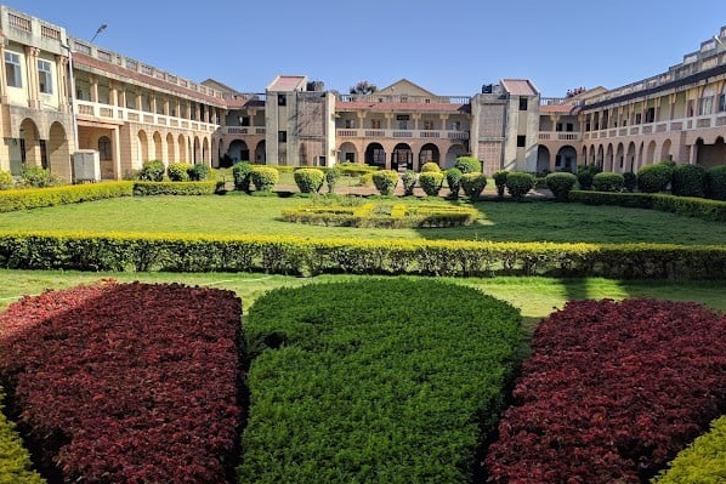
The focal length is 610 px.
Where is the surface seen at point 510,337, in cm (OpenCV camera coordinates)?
(136, 88, 558)

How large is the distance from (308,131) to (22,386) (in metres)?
44.5

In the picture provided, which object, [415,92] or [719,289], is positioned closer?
[719,289]

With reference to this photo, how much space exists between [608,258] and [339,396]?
301 inches

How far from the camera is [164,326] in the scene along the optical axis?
5.66 metres

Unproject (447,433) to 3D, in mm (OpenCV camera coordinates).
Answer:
(517, 1172, 3712)

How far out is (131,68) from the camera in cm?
3613

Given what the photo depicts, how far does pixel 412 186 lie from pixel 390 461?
2473 centimetres

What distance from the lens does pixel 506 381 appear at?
4.87 m

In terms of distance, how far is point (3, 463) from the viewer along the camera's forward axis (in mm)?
3484

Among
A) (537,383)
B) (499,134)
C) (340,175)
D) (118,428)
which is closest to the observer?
(118,428)

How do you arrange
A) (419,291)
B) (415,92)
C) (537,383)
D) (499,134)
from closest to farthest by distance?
(537,383)
(419,291)
(499,134)
(415,92)

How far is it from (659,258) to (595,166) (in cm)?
3370

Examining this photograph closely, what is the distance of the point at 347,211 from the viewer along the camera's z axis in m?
19.0

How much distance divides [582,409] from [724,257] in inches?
310

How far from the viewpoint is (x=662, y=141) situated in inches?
1356

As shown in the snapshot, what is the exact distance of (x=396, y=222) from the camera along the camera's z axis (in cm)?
1754

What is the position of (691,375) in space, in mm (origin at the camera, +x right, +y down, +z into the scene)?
(2512, 1021, 4566)

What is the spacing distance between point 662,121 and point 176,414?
120ft

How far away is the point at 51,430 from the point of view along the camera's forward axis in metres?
4.00

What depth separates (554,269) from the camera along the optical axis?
419 inches

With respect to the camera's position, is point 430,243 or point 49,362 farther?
point 430,243

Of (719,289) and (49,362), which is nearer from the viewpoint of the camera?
(49,362)
